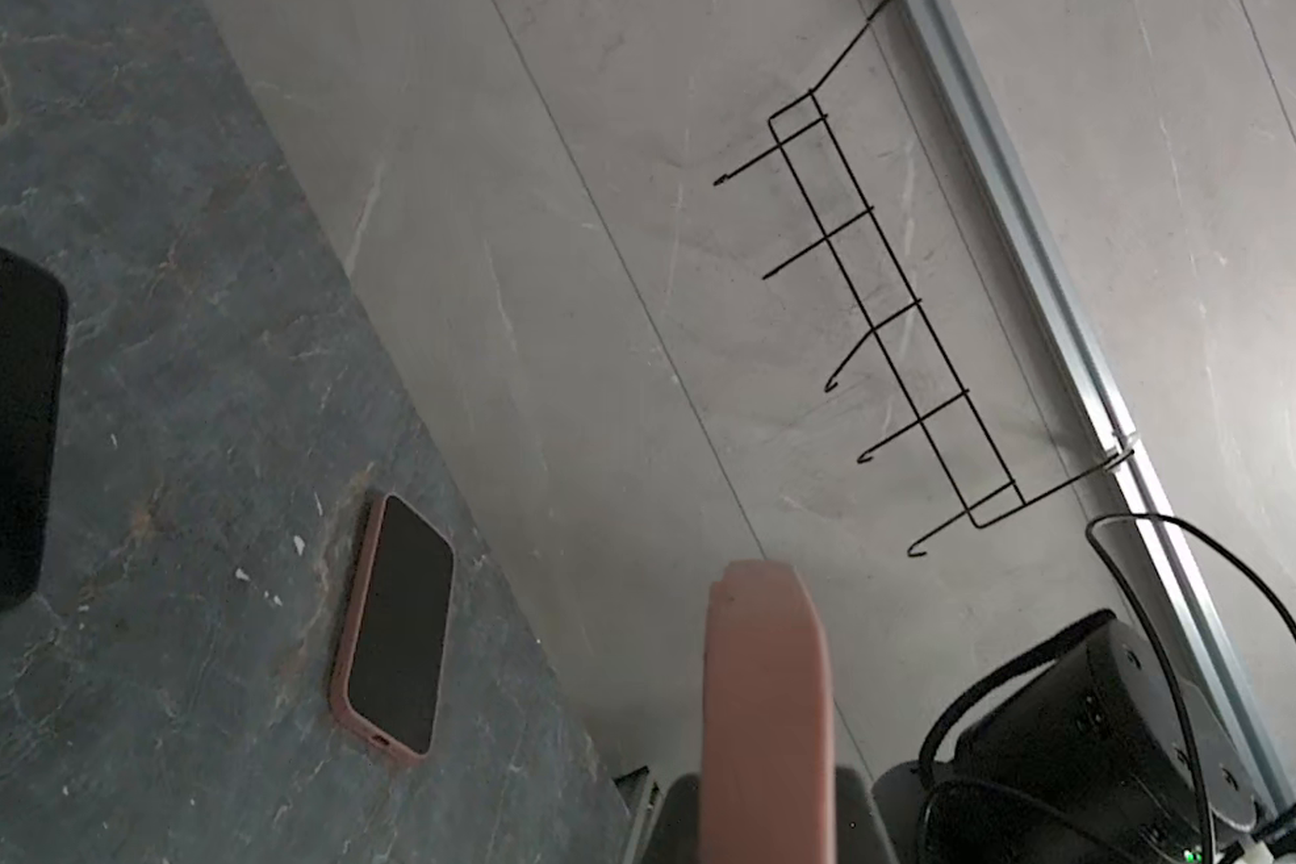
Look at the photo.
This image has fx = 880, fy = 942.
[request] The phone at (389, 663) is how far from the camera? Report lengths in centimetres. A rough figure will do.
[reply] 51 centimetres
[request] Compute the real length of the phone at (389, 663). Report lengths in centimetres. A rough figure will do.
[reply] 15 centimetres
